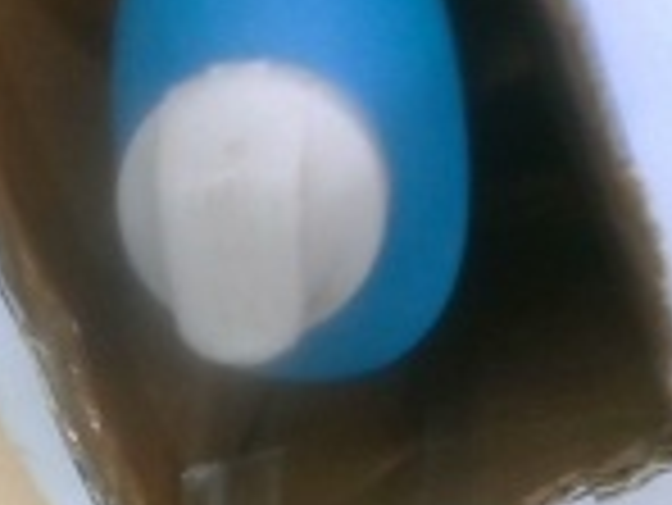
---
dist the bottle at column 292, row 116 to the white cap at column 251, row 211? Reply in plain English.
Best guess: 1.2 cm.
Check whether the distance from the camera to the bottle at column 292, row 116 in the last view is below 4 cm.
No
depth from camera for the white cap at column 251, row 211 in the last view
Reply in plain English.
Its depth is about 10.9 cm.
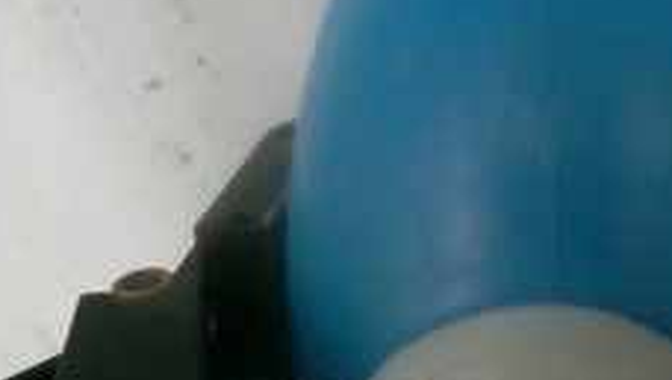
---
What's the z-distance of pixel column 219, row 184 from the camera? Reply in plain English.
27.3 cm, roughly.
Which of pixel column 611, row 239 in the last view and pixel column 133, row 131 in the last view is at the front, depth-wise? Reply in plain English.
Pixel column 611, row 239 in the last view is nearer.
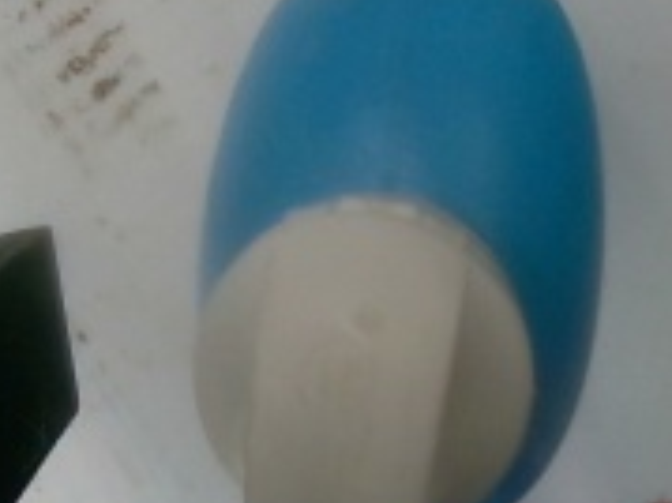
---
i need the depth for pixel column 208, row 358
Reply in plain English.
8.3 cm or so.
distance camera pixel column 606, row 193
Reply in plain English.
About 25.0 cm from the camera.
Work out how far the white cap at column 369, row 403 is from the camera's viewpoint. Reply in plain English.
It's about 6.9 cm away.
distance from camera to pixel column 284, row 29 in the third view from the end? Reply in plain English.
Depth: 13.1 cm.
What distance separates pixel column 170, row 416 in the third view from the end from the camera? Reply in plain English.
Roughly 19.2 cm from the viewpoint.
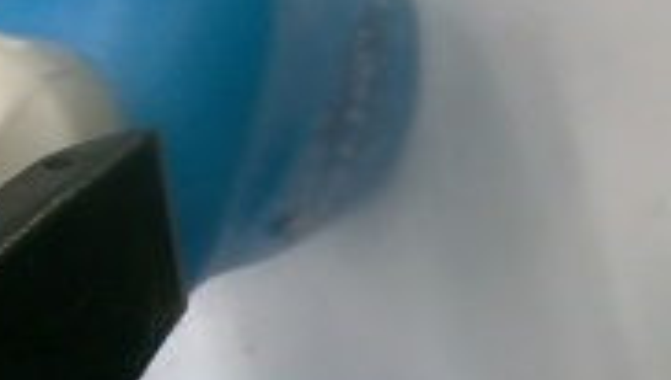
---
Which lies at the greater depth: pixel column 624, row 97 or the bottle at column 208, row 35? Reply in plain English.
Pixel column 624, row 97 sits farther back.
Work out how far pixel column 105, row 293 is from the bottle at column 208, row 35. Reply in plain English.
Close to 6.1 cm.
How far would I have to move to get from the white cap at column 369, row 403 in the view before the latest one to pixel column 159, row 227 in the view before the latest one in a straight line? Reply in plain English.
The distance is about 21.8 cm.
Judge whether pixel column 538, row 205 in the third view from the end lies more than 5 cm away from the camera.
Yes
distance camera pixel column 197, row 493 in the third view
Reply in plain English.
29.3 cm, roughly.
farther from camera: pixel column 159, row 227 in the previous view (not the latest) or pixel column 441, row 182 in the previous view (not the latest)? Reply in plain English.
I'd go with pixel column 159, row 227 in the previous view (not the latest).
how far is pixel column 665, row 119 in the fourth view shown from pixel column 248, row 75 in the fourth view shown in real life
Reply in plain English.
I'd say 17.7 cm.
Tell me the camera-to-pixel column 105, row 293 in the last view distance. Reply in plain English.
8.3 cm from the camera.
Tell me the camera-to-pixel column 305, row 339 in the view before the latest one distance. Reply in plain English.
Looks like 7.1 cm.
